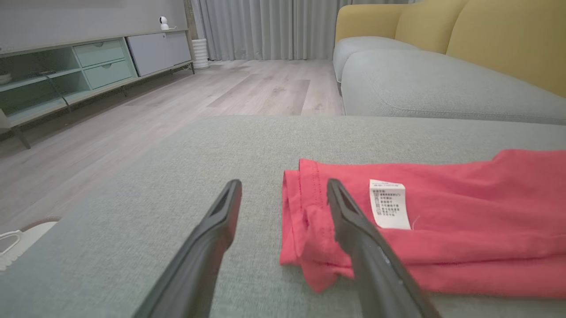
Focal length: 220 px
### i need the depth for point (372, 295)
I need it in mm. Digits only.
61

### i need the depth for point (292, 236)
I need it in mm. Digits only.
166

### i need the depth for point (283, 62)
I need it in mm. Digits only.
3172

